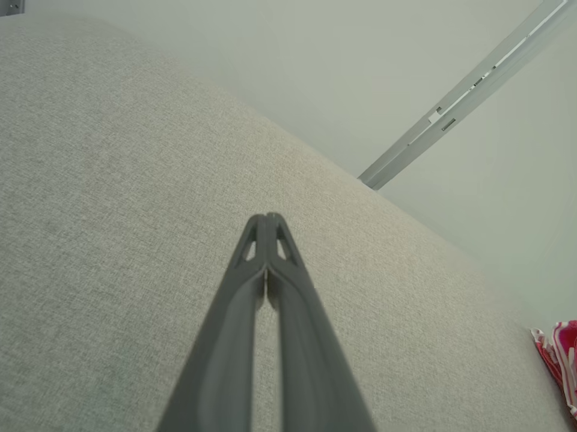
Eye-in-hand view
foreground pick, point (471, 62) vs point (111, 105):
point (111, 105)
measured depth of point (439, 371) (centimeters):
29.3
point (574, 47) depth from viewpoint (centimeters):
61.0
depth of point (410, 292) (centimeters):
34.7
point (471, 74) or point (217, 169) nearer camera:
point (217, 169)
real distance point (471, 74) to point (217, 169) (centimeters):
66.1
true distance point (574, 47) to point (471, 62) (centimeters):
19.8
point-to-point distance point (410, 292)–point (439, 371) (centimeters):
8.2
